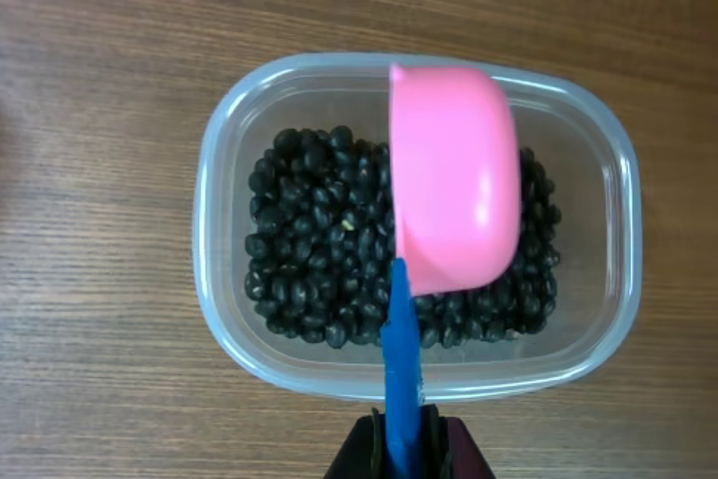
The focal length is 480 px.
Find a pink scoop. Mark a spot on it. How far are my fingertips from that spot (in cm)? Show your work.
Where the fingertips would meet: at (412, 441), depth ~ 9.5 cm
Pink scoop: at (455, 160), depth ~ 12.5 cm
Forward = object depth - fingertip depth = 12.5 - 9.5 = 3.0 cm
Right of the fingertips ~ 1.1 cm
Down from the fingertips ~ -6.2 cm
Straight-line distance = sqrt(forward**2 + right**2 + down**2) = sqrt(3.0**2 + 1.1**2 + (-6.2)**2) = 7.0 cm
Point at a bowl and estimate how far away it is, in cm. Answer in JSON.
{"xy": [318, 90], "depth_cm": 17.0}
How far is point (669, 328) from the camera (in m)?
0.269
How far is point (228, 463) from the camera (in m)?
0.219
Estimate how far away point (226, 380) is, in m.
0.220
